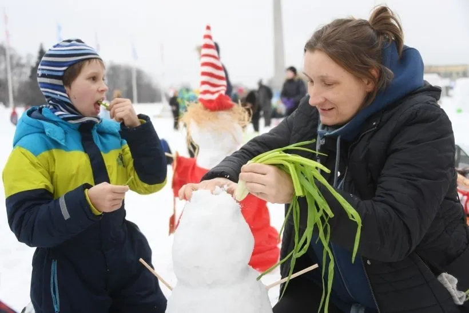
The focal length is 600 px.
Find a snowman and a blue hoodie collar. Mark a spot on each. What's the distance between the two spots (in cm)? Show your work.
Snowman: at (217, 145), depth ≈ 283.2 cm
Blue hoodie collar: at (388, 95), depth ≈ 170.1 cm
Gap in the image plane ≈ 53.1 cm
Depth gap = 283.2 - 170.1 = 113.1 cm
Distance = √(gap in the image plane² + depth gap²) = √(53.1² + 113.1²) = 124.9 cm
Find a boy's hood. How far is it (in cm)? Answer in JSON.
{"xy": [55, 126], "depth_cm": 192.6}
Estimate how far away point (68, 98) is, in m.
1.97
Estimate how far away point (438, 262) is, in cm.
173.8
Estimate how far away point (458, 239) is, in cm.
174.9
